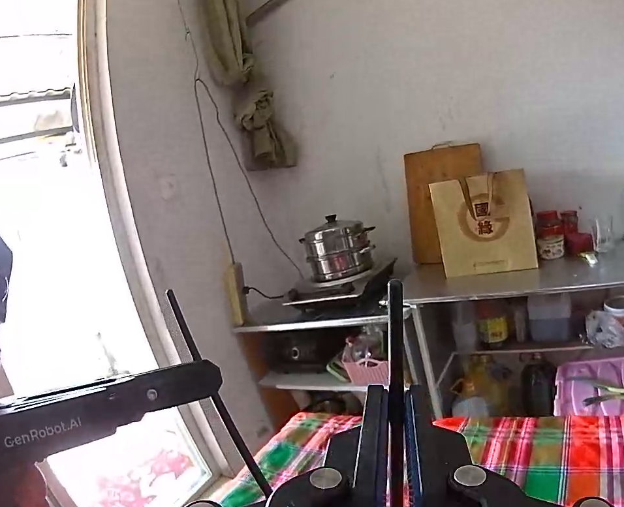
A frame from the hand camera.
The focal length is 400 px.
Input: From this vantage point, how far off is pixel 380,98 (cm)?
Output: 156.0 centimeters
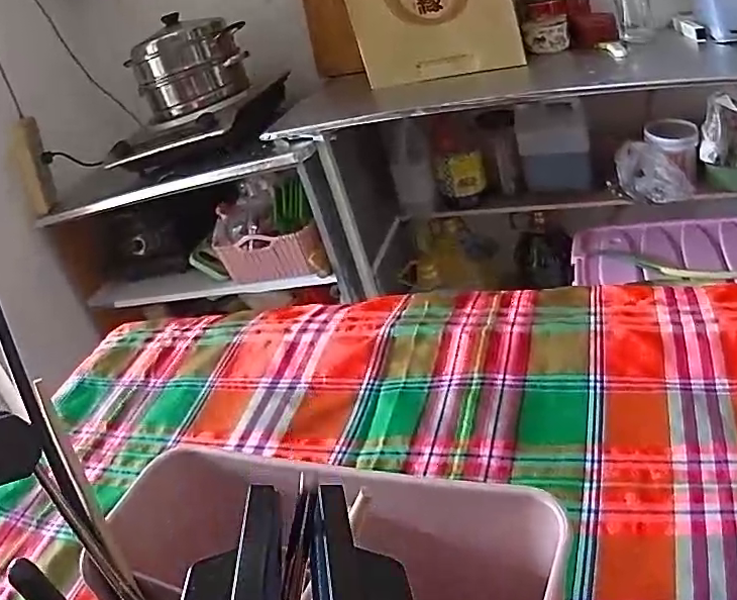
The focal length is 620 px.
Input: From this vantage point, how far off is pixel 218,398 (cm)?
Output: 47.8 centimeters
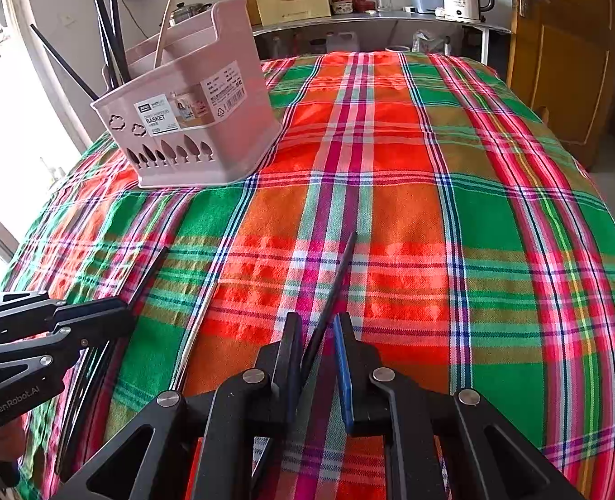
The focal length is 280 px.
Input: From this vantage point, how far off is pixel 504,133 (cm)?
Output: 19.5 centimeters
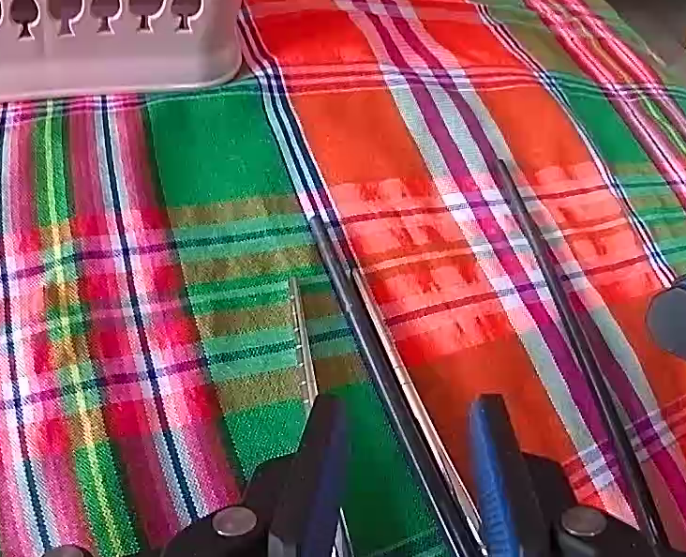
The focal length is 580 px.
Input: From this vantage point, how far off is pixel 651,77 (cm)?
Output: 30.7 centimeters
